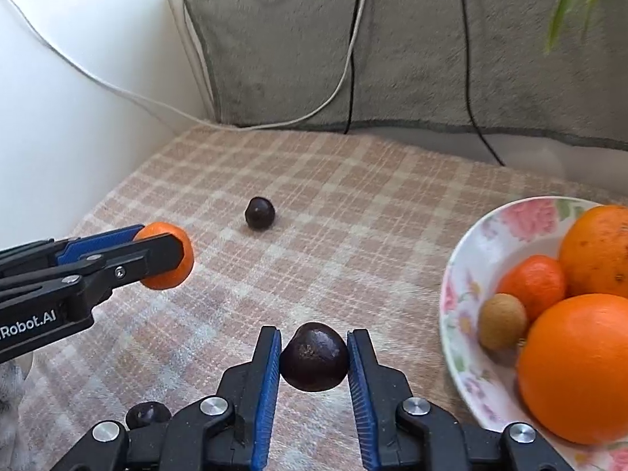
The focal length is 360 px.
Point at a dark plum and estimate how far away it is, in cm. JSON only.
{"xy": [313, 357], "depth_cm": 11.1}
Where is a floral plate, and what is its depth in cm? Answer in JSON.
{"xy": [456, 288], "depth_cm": 16.9}
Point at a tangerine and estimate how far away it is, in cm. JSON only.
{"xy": [535, 285], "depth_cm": 14.6}
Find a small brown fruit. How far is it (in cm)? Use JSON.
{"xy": [502, 319], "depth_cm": 13.9}
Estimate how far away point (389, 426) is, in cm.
7.2
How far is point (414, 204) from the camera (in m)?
0.266
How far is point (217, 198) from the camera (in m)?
0.323
